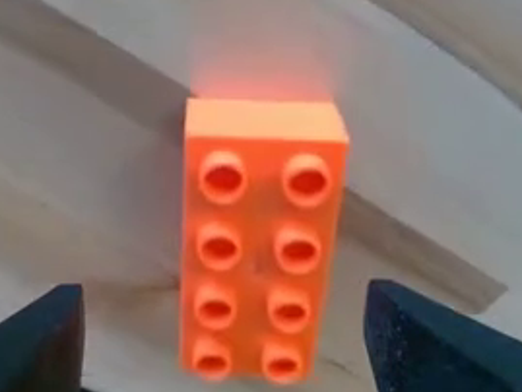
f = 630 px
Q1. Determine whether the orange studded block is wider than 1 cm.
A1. yep

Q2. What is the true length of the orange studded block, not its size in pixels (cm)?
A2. about 6.2 cm

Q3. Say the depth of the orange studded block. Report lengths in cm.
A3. about 12.0 cm

